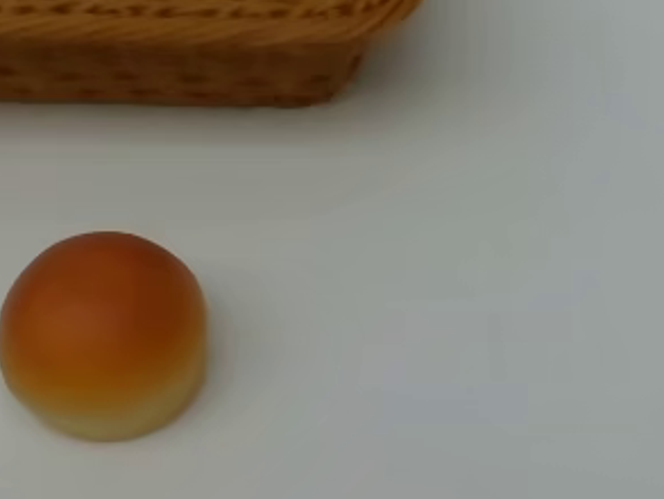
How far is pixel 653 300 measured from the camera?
18.69 inches

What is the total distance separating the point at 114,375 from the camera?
0.411m

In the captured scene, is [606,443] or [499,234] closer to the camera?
[606,443]

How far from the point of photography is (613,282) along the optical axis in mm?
481

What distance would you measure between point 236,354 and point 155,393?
4.9 cm

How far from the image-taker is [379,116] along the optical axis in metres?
0.541

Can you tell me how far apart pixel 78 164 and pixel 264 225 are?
0.079 m

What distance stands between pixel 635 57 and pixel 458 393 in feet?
0.618

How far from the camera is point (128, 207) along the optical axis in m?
0.511

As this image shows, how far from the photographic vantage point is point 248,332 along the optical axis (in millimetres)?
470

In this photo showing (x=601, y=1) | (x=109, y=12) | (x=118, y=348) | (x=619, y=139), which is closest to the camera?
(x=118, y=348)

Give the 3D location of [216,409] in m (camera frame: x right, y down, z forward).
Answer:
(-0.038, 0.052, 0.449)

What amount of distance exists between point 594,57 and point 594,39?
12 mm

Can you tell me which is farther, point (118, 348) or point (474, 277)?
point (474, 277)

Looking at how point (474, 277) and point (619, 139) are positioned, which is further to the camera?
point (619, 139)

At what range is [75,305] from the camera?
0.412 m

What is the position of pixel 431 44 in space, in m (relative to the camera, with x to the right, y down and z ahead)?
(0.042, -0.086, 0.569)

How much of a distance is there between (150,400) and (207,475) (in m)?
0.032

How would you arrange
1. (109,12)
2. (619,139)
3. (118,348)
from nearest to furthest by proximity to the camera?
(118,348), (109,12), (619,139)

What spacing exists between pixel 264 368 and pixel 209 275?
46 mm

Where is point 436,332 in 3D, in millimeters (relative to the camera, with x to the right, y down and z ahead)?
(36, 28, 468)

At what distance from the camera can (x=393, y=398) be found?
0.450 m

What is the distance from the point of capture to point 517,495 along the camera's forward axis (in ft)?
1.392
